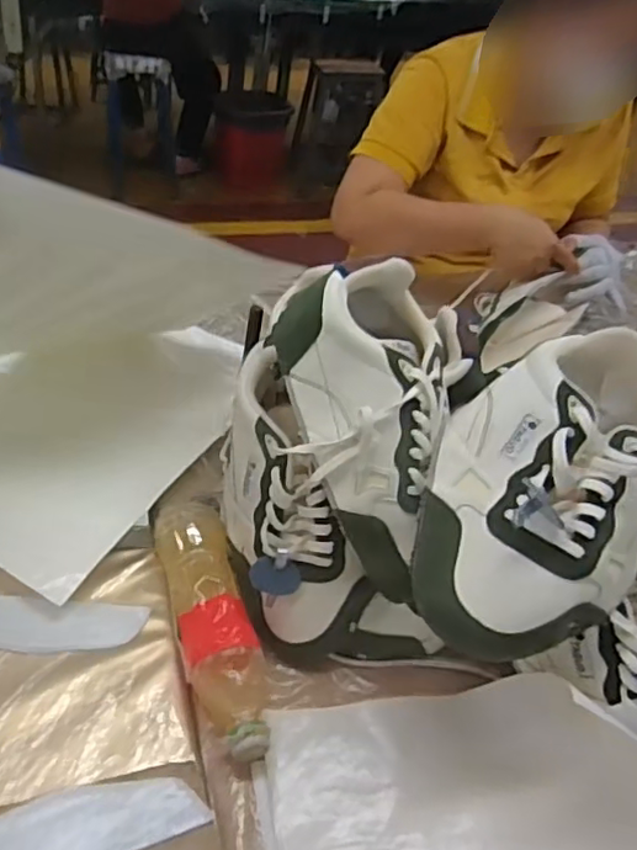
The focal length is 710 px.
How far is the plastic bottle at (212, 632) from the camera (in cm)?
57.7
